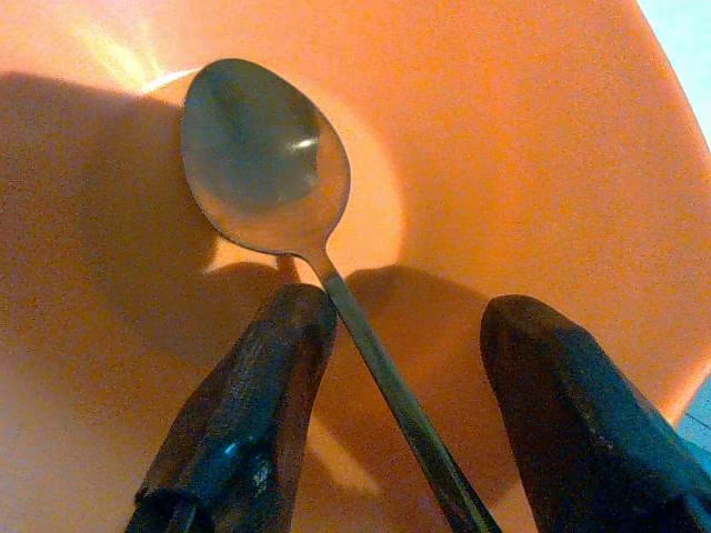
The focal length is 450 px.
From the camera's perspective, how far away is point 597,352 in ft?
0.24

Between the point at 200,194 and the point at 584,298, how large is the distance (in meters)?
0.10

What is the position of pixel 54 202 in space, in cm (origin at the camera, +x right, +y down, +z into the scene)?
(-7.1, -1.5, 10.5)

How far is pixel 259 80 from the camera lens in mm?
119

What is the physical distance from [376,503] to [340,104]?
106 millimetres

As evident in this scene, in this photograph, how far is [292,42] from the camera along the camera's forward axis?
0.423ft

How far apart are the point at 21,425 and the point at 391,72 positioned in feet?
0.40

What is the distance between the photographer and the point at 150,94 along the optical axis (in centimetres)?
12.2

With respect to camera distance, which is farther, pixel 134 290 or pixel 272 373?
pixel 134 290

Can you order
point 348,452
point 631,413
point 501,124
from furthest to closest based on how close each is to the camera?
point 501,124, point 348,452, point 631,413

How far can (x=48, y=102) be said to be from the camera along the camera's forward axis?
10.6 centimetres

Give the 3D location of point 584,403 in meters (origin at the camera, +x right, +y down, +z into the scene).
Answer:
(0.032, 0.020, 0.064)

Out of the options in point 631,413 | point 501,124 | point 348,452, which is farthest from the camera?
point 501,124

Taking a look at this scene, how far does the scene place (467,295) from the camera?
0.12 meters

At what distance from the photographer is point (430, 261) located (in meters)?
0.13

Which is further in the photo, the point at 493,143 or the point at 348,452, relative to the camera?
the point at 493,143

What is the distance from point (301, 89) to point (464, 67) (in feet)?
0.15

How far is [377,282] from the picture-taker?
0.13 metres

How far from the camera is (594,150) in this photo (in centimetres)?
11.2

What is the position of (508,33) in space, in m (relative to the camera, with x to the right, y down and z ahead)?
(0.040, -0.062, 0.120)

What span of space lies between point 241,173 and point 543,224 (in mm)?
79

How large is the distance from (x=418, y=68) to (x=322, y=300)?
8.0 centimetres

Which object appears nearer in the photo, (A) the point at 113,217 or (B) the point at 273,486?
(B) the point at 273,486
